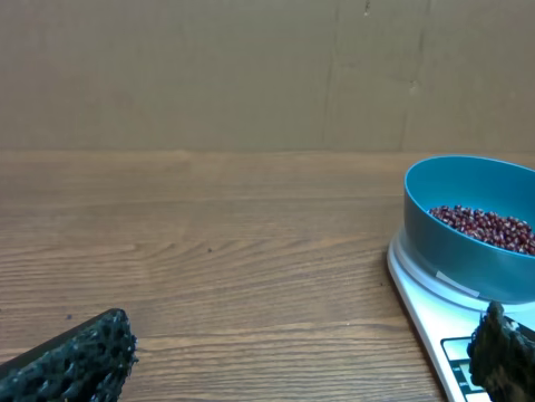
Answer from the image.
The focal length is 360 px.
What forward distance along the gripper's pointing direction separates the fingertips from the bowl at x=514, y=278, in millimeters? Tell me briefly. 136 mm ahead.
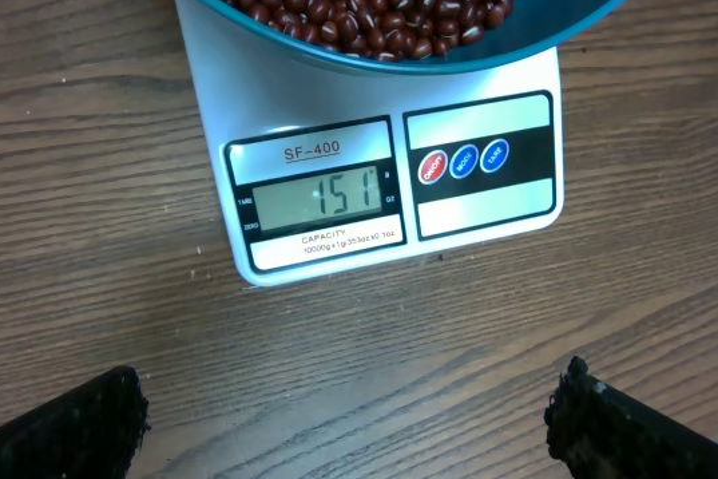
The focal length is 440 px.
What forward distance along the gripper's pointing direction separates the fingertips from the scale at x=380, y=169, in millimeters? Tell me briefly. 108 mm ahead.
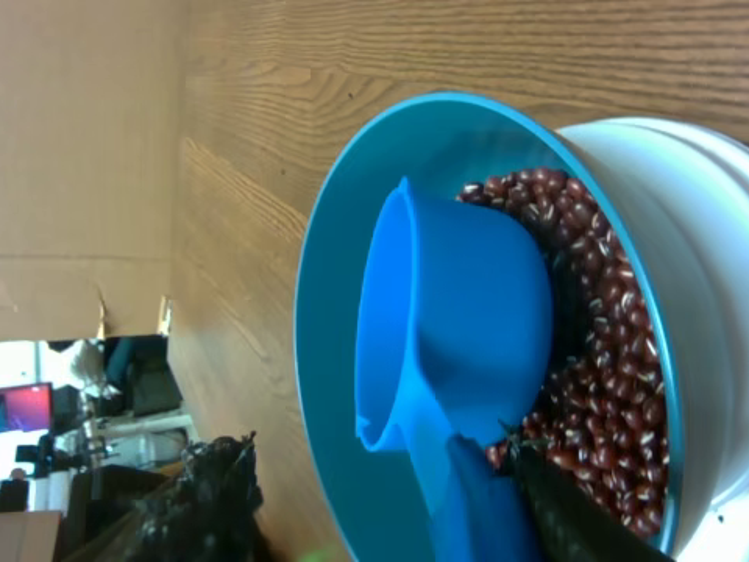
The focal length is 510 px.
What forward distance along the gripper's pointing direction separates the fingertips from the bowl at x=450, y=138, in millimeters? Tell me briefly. 106 mm ahead.
